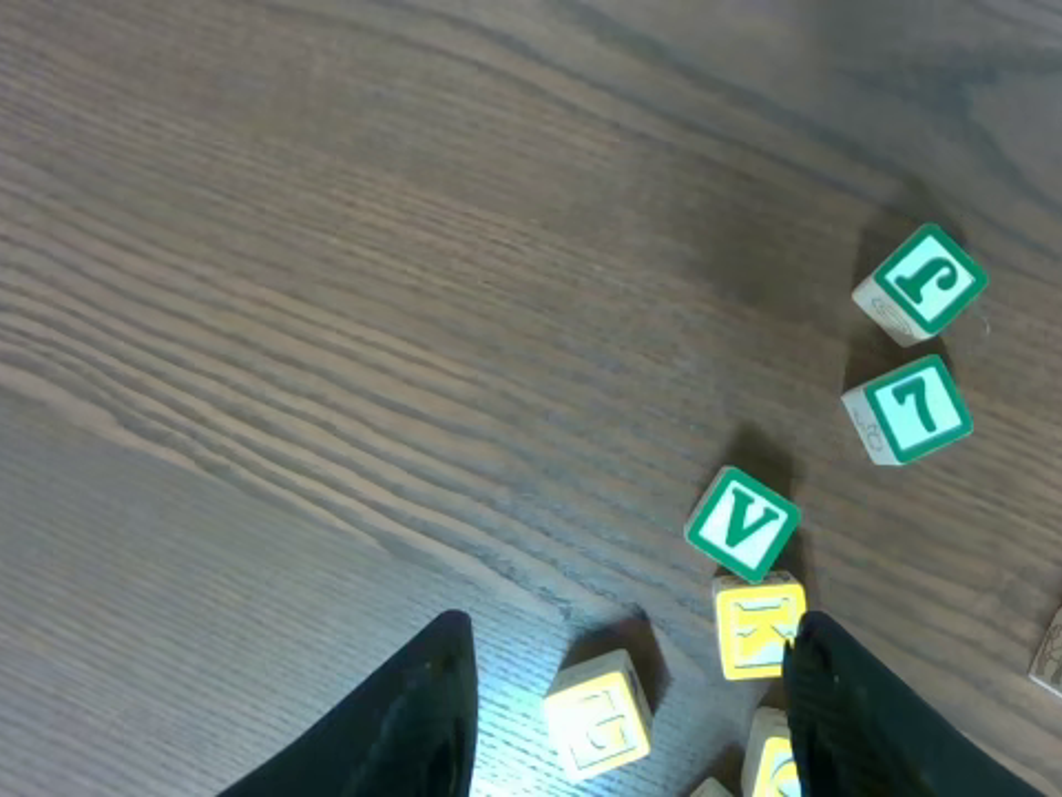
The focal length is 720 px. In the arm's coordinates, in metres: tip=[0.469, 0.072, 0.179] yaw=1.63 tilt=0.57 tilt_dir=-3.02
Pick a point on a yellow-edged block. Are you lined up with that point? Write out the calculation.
Yellow-edged block: pixel (759, 609)
Where the gripper would land: (640, 540)
Gap right in the image ≈ 0.042 m
Gap up in the image ≈ -0.021 m
Image right, in the arm's axes = (cos(yaw), sin(yaw)) = (cos(1.63), sin(1.63)) = (-0.059, 0.998)
Image up, in the arm's axes = (-sin(yaw), cos(yaw)) = (-0.998, -0.059)
Move = gap right × image right + gap up × image up = 0.042 × (-0.059, 0.998) + (-0.021) × (-0.998, -0.059) = (0.018, 0.043) m
Goal = tip + move = (0.469, 0.072) + (0.018, 0.043) = (0.487, 0.115) m
Distance to move = √(0.018² + 0.043²) = 0.047 m
Lined up (within 0.02 m)? 0.047 ≥ 0.02, so no
